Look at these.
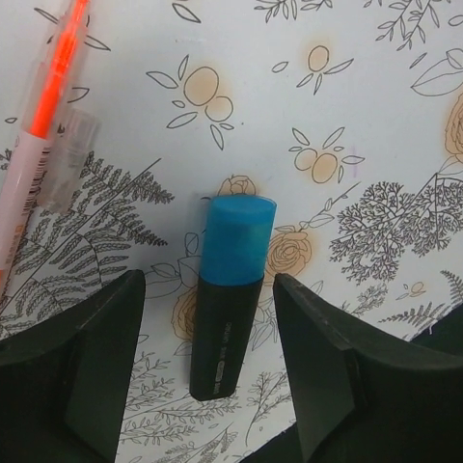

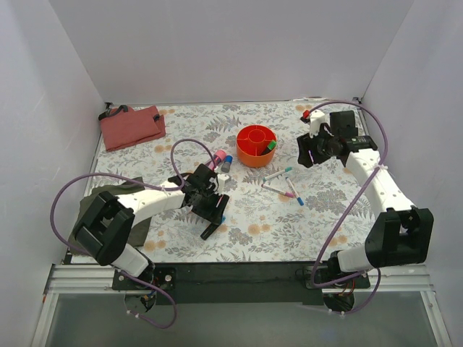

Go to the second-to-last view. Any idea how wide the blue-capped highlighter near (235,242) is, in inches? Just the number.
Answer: 1.0
